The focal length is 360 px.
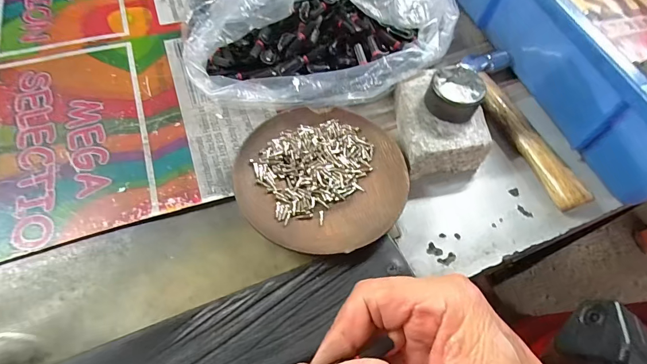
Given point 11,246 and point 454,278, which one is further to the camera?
point 11,246

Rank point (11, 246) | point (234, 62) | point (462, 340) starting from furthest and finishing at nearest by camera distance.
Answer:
point (234, 62), point (11, 246), point (462, 340)

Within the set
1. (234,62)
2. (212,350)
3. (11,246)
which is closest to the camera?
(212,350)

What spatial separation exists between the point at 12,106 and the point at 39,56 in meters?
0.055

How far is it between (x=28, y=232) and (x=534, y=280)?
3.343 feet

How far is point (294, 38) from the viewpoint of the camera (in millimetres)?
301

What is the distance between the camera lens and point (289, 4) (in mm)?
300

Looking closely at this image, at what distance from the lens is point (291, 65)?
300 millimetres

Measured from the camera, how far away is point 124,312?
8.14 inches

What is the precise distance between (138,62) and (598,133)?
0.368m

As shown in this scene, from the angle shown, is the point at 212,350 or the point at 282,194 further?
the point at 282,194

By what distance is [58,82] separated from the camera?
0.947 feet

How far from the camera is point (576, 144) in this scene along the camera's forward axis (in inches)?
11.33

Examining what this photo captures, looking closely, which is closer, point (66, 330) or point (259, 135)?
point (66, 330)

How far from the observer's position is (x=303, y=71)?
0.301 meters

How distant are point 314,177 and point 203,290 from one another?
3.93 inches

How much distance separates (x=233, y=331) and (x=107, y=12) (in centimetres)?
31.5

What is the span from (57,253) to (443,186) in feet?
0.852

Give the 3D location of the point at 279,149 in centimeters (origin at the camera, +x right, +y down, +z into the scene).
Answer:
(-3.1, -2.3, 25.5)

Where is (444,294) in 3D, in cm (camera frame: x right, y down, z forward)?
(5.3, 4.9, 15.8)

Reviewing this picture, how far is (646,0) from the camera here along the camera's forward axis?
1.334ft

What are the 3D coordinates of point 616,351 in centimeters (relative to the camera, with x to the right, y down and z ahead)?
(12.3, 7.1, 15.3)

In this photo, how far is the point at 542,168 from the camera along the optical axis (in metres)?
0.268
